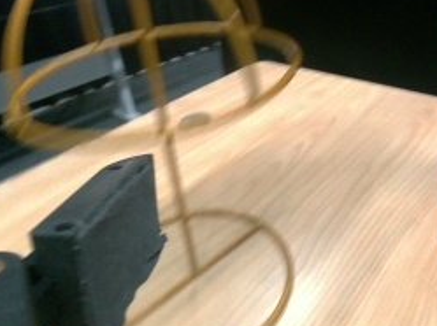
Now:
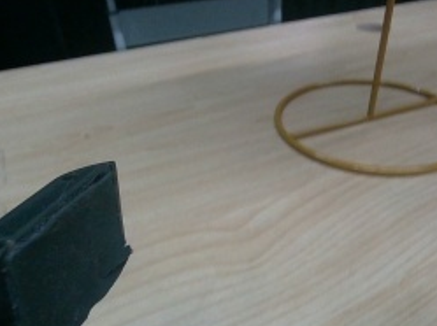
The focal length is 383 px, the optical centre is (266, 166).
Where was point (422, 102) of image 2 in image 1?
[244, 232]
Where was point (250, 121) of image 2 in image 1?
hidden
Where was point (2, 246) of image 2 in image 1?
on the gripper
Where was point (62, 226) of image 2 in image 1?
on the gripper
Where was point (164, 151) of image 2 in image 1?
out of view
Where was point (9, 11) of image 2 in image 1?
out of view
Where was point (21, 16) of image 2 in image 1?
out of view
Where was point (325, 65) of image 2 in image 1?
hidden
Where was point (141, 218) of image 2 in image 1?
out of view
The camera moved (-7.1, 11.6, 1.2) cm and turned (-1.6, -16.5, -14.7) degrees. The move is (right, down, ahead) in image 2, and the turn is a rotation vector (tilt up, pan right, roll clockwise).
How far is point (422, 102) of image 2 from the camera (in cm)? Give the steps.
In image 1: (244, 232)
Lens distortion: small
Without the rotation = (244, 232) rotated by (1.6, 16.5, 14.7) degrees = (339, 229)
Disparity in y = 229 - 102 = 127 px
Pixels from centre = 229 - 166 = 63 px
Depth = (focal length * move down - pixels from centre * move ahead) / disparity = (383 * 11.6 - 63 * 1.2) / 127 = (4442.8 - 75.6) / 127 = 4367.2 / 127 = 34.4 cm
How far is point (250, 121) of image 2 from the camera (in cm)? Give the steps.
In image 1: hidden, so can't triangulate
Depth by eye ~ 32.0 cm
